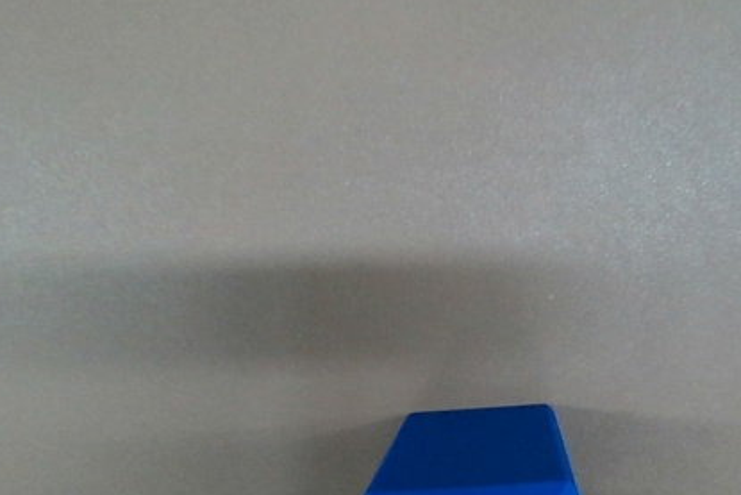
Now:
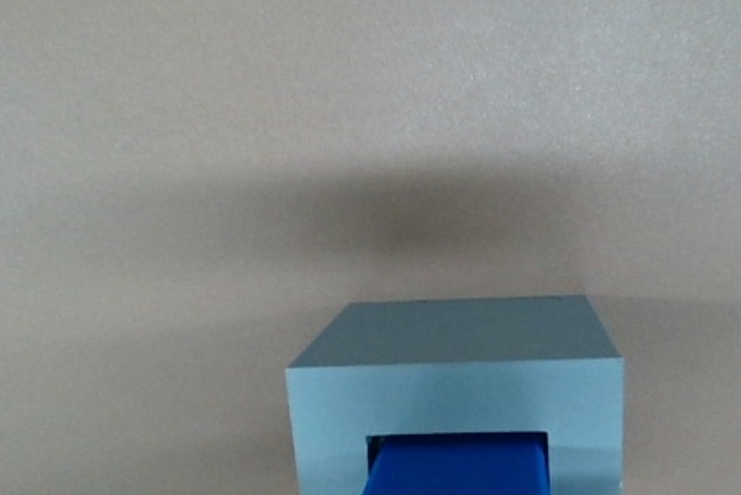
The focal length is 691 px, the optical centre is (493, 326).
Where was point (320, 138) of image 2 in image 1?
out of view
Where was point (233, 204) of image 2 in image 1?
out of view
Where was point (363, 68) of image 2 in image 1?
out of view
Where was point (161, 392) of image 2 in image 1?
out of view
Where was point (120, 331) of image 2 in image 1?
out of view
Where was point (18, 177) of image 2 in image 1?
out of view
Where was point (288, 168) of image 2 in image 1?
out of view
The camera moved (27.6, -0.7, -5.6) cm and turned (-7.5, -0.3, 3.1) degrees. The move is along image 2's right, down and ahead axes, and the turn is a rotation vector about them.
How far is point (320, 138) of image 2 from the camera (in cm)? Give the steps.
Same point in image 1: out of view, so can't triangulate
Depth by eye ~ 24.4 cm
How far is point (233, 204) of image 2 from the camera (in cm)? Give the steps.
Same point in image 1: out of view, so can't triangulate
Depth by eye ~ 24.9 cm
